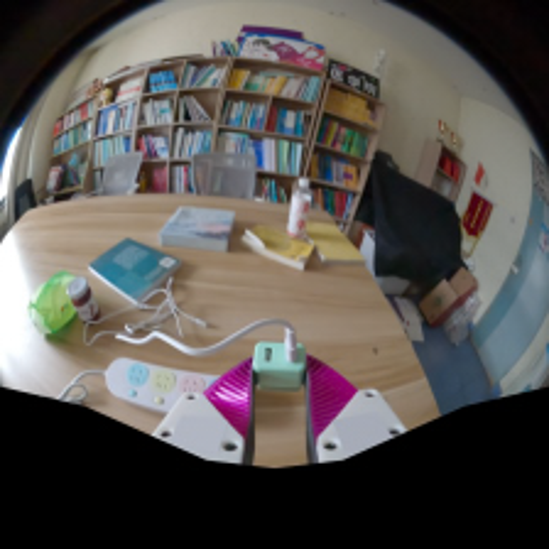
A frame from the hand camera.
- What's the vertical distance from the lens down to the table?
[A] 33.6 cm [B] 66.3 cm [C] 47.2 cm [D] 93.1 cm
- A
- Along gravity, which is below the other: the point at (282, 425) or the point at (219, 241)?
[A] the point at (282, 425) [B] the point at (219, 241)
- A
